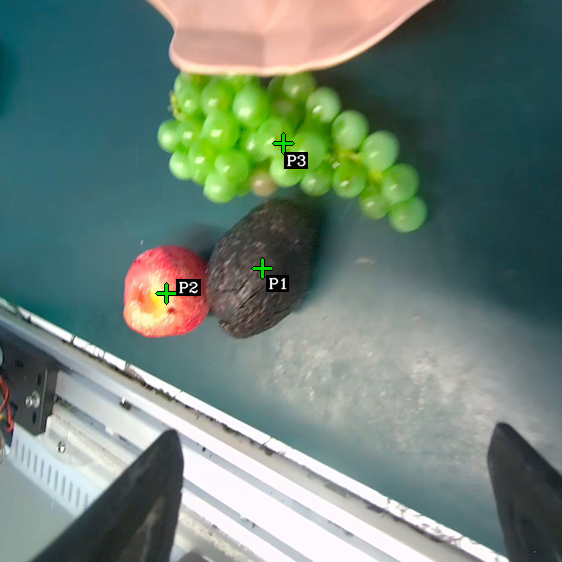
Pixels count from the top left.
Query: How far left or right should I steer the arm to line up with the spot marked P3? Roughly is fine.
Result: It's 0.02 m left.
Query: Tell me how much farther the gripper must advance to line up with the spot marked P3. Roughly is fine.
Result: Approx. 0.13 m.
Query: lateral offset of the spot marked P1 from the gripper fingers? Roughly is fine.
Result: Best guess: 0.03 m left.
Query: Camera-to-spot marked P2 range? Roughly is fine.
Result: Approximately 0.23 m.
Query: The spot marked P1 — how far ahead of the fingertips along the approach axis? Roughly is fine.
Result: Around 0.11 m to go.
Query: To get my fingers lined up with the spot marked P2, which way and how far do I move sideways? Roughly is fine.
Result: Looks like 0.10 m left.
